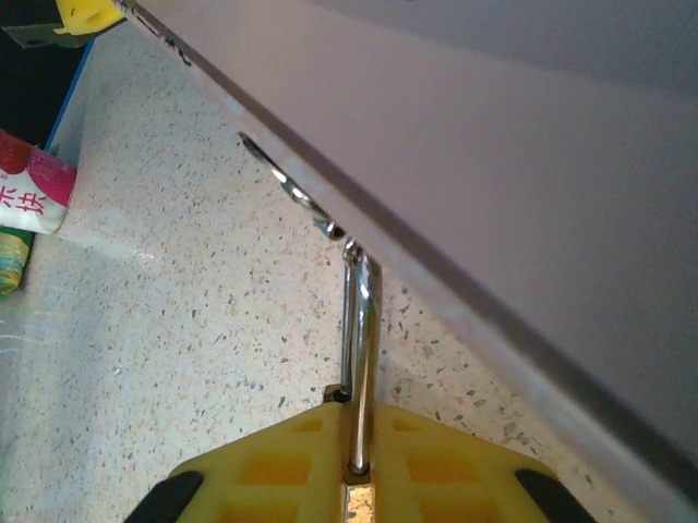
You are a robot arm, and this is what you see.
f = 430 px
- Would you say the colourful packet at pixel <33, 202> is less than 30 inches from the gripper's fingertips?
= yes
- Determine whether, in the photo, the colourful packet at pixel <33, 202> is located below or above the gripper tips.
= above
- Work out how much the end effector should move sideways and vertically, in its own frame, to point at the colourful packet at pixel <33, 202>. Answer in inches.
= left by 10.0; down by 1.2
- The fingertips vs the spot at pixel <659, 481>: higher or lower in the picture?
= higher
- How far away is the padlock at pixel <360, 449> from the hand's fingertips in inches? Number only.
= 0.4
